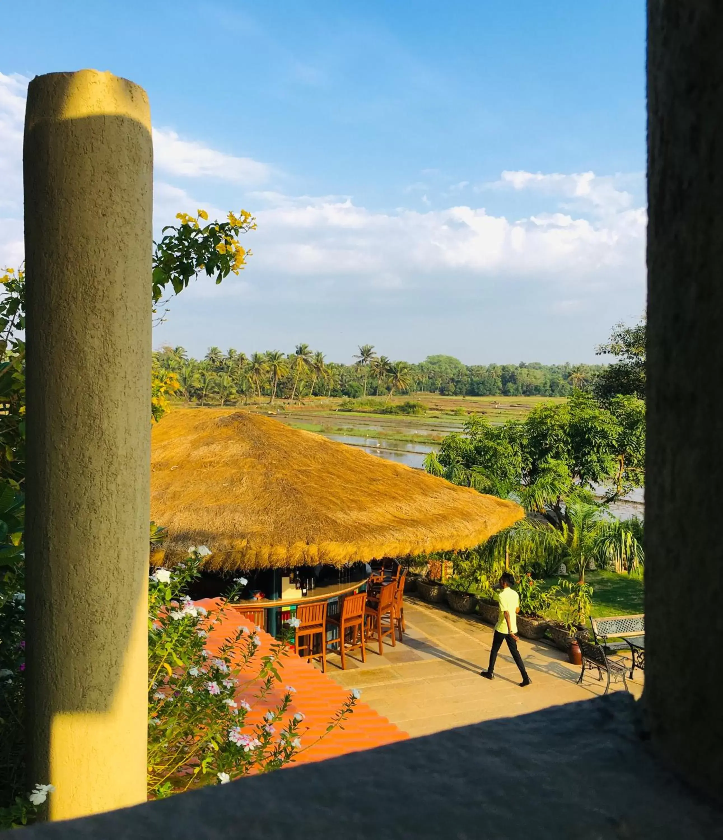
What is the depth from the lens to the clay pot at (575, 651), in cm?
828.1
